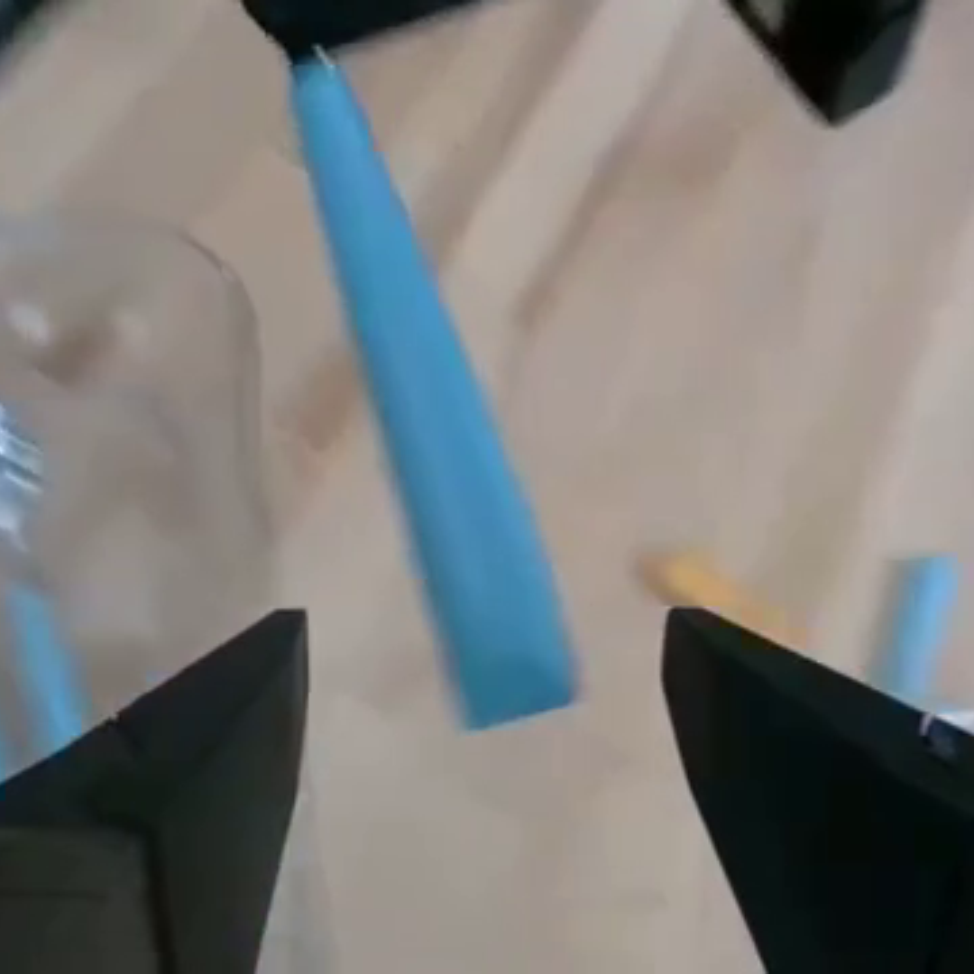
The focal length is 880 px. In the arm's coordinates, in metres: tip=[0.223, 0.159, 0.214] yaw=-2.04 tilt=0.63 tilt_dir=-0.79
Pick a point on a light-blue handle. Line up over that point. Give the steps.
Light-blue handle: at (469, 518)
Spot straight below the gripper: (484, 642)
Error right in the image ≈ -0.006 m
Error up in the image ≈ 0.014 m
Image right, in the arm's axes = (cos(yaw), sin(yaw)) = (cos(-2.04), sin(-2.04)) = (-0.452, -0.892)
Image up, in the arm's axes = (-sin(yaw), cos(yaw)) = (0.892, -0.452)
Move = error right * image right + error up * image up = -0.006 * (-0.452, -0.892) + 0.014 * (0.892, -0.452) = (0.015, -0.001) m
New position = tip + move = (0.223, 0.159) + (0.015, -0.001) = (0.238, 0.158) m
Length of the move = sqrt(0.015^2 + (-0.001)^2) = 0.015 m
Lined up already (within 0.02 m)? 0.015 < 0.02, so yes
